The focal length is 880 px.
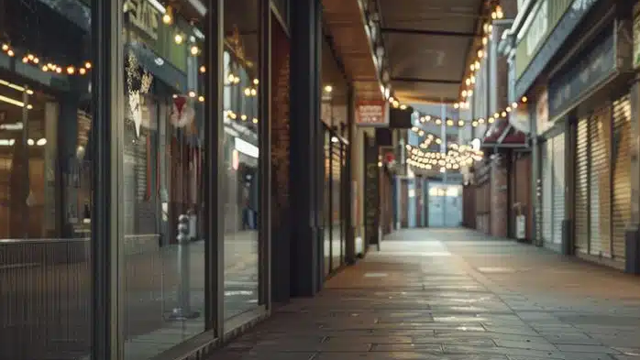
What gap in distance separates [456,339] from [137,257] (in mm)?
3024

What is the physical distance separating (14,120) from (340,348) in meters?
3.28

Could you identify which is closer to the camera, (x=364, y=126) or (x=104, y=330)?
(x=104, y=330)

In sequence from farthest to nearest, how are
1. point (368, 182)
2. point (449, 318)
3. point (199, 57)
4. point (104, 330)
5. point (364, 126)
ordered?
1. point (368, 182)
2. point (364, 126)
3. point (449, 318)
4. point (199, 57)
5. point (104, 330)

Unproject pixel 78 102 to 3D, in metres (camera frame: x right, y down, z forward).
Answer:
(-1.38, -0.44, 5.20)

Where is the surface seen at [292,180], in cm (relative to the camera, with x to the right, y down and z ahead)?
(-36, 0, 1189)

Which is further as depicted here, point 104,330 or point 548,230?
point 548,230

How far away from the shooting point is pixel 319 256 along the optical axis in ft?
40.4

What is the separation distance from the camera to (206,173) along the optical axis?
24.8 ft

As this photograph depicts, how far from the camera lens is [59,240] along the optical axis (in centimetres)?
528

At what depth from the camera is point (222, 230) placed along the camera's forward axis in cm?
772

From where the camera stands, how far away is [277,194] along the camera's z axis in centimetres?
1155

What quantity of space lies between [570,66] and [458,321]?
46.4ft

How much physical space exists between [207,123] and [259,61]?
2253 millimetres

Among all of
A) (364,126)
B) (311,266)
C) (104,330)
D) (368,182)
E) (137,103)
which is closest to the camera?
(104,330)

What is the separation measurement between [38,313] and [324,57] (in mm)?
11591

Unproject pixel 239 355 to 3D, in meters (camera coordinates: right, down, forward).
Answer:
(-0.64, 1.41, 7.05)

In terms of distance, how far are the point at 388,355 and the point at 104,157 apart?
9.70 feet

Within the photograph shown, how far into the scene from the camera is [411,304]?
10760mm

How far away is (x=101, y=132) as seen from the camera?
16.5ft

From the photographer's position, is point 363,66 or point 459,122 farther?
point 459,122

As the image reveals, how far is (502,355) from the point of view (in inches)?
270

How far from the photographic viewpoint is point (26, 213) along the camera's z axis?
5.33 metres
